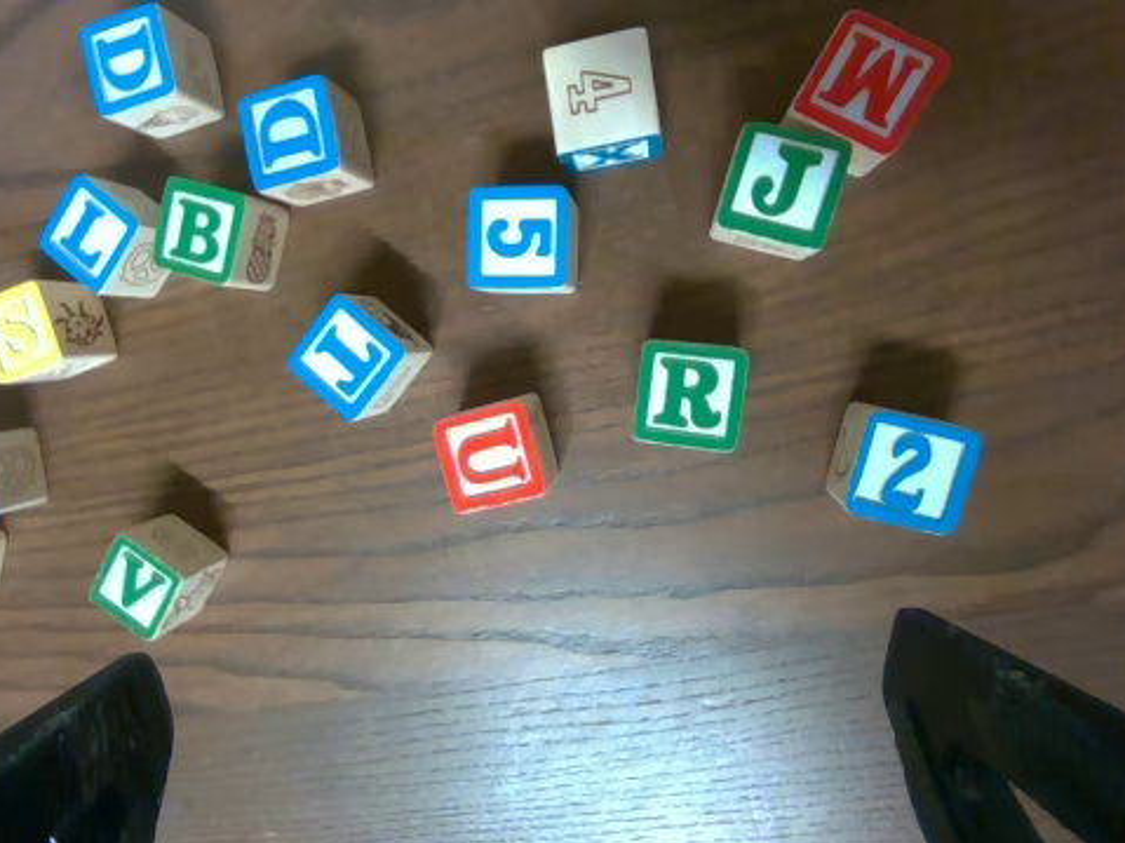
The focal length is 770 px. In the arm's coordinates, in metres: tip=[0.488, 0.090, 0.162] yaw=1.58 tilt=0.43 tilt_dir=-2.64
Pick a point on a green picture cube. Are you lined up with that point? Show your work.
Green picture cube: pixel (691, 374)
Where the gripper would land: (607, 495)
Gap right in the image ≈ 0.026 m
Gap up in the image ≈ 0.041 m
Image right, in the arm's axes = (cos(yaw), sin(yaw)) = (cos(1.58), sin(1.58)) = (-0.009, 1.000)
Image up, in the arm's axes = (-sin(yaw), cos(yaw)) = (-1.000, -0.009)
Move = gap right × image right + gap up × image up = 0.026 × (-0.009, 1.000) + 0.041 × (-1.000, -0.009) = (-0.041, 0.026) m
Goal = tip + move = (0.488, 0.090) + (-0.041, 0.026) = (0.447, 0.116) m
Distance to move = √((-0.041)² + 0.026²) = 0.049 m
Lined up (within 0.02 m)? 0.049 ≥ 0.02, so no
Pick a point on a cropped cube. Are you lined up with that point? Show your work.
Cropped cube: pixel (301, 116)
Where the gripper would land: (607, 495)
Gap right in the image ≈ -0.092 m
Gap up in the image ≈ 0.120 m
Image right, in the arm's axes = (cos(yaw), sin(yaw)) = (cos(1.58), sin(1.58)) = (-0.009, 1.000)
Image up, in the arm's axes = (-sin(yaw), cos(yaw)) = (-1.000, -0.009)
Move = gap right × image right + gap up × image up = -0.092 × (-0.009, 1.000) + 0.120 × (-1.000, -0.009) = (-0.119, -0.093) m
Goal = tip + move = (0.488, 0.090) + (-0.119, -0.093) = (0.369, -0.003) m
Distance to move = √((-0.119)² + (-0.093)²) = 0.151 m
Lined up (within 0.02 m)? 0.151 ≥ 0.02, so no
